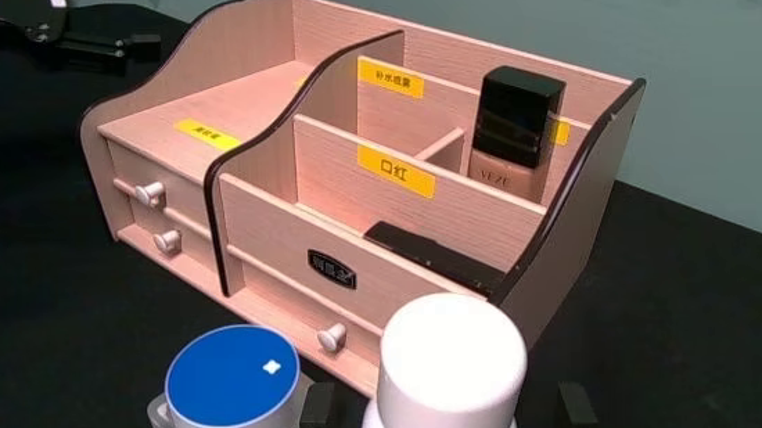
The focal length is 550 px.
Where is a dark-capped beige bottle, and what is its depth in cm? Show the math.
Pixel: (521, 100)
Edge pixels: (475, 124), (547, 139)
Apparent span = √((547 − 475)² + (139 − 124)²) = 74 px
True span ≈ 3.8 cm
Depth = focal length × true span ÷ apparent span = 550 × 3.8 ÷ 74 = 28.2 cm
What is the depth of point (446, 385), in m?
0.121
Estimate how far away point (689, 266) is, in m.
0.396
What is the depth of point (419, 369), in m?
0.123
